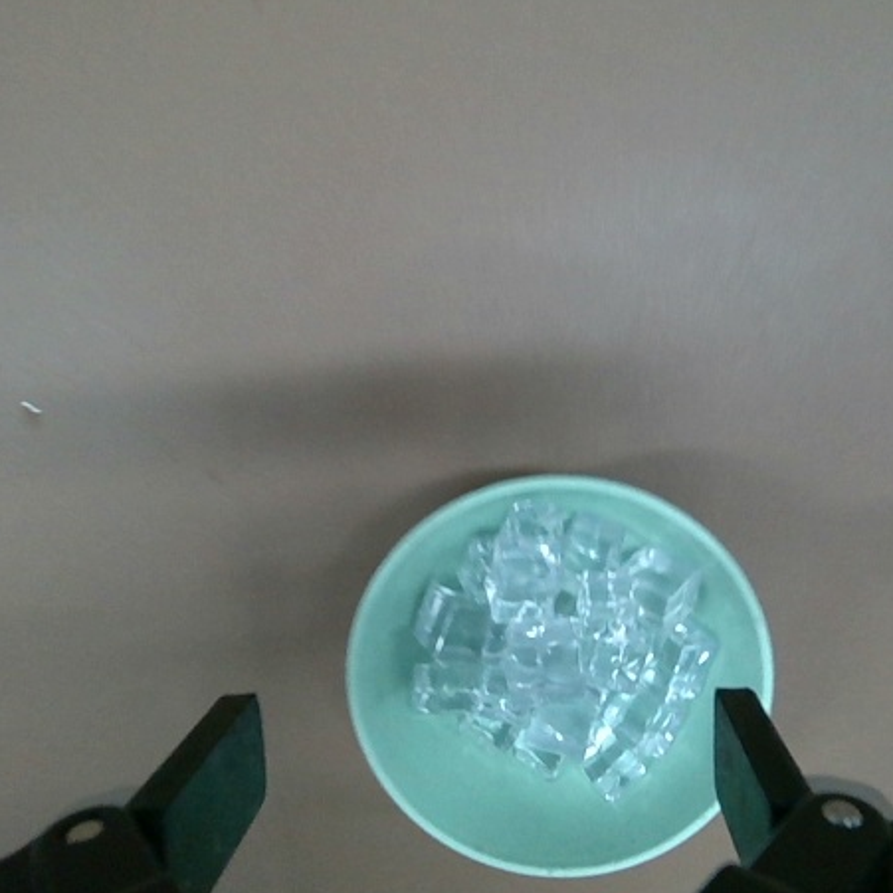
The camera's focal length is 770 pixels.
lateral move to align with the pale green bowl @ (519,820): 0.2 in to the right
hand-cam up/down offset from the gripper axis to the pale green bowl @ (519,820): 3.6 in down
axial distance tip to the pale green bowl @ (519,820): 3.7 in
